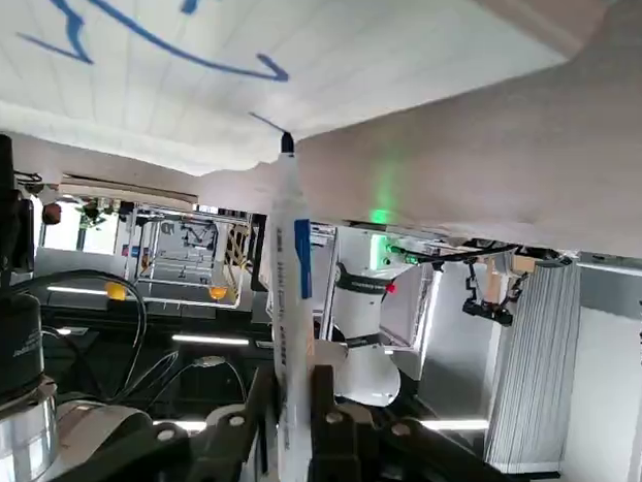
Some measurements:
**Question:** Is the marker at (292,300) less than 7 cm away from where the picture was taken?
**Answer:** no

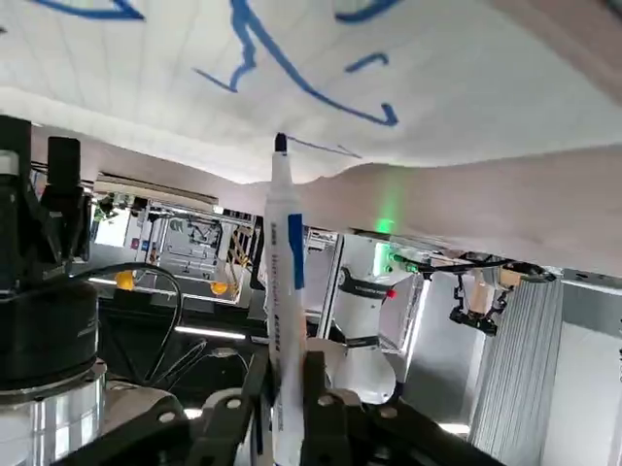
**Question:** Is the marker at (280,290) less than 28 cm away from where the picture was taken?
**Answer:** yes

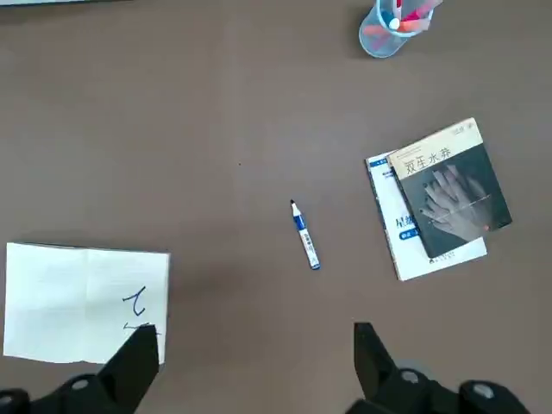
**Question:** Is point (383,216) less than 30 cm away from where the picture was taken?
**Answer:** no

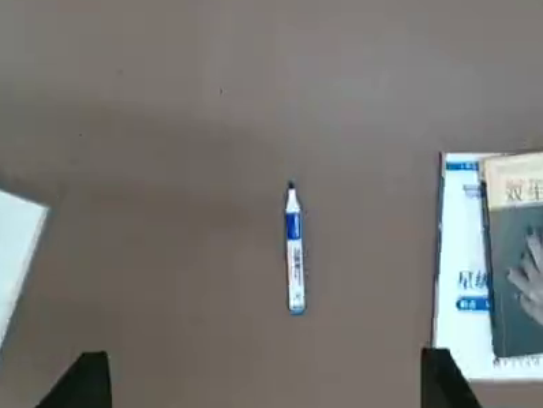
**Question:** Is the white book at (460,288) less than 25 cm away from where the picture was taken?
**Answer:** no

